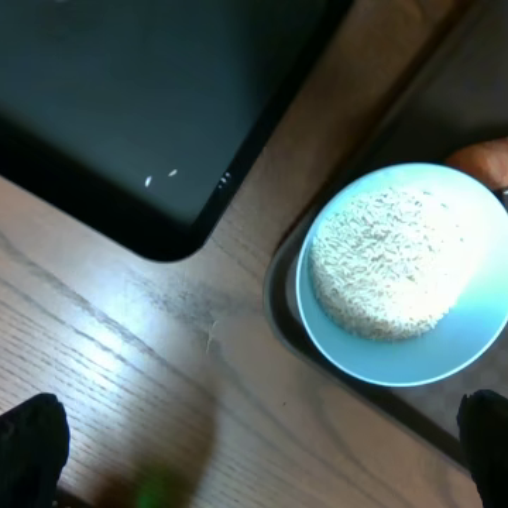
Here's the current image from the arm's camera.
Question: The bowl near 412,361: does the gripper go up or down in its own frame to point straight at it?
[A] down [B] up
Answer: [A] down

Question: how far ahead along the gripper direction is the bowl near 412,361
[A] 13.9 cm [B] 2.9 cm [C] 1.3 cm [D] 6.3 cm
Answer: [A] 13.9 cm

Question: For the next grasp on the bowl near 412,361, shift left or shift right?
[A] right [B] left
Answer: [A] right

